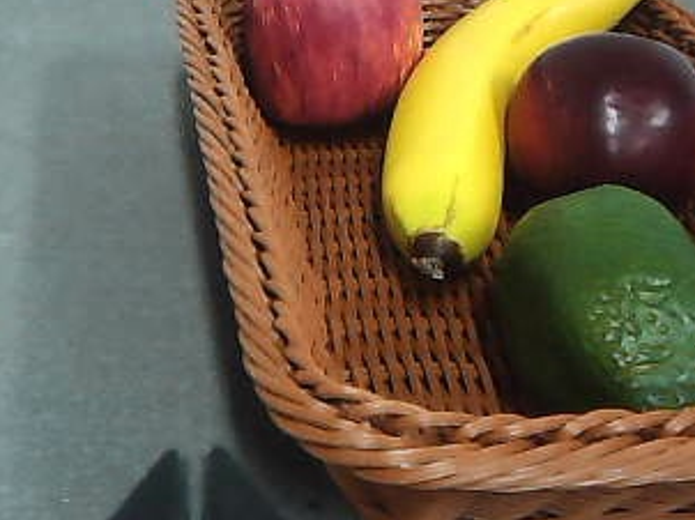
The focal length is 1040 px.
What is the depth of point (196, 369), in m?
0.311
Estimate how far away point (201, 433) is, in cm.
28.8
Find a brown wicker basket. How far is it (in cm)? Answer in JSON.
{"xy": [548, 459], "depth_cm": 20.6}
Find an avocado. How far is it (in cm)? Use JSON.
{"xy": [622, 302], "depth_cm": 25.0}
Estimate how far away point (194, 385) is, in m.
0.305
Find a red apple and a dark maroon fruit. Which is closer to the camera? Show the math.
Red apple: pixel (332, 26), depth: about 37.3 cm
Dark maroon fruit: pixel (608, 113), depth: about 32.7 cm
Comparison: 32.7 < 37.3
Closer: dark maroon fruit
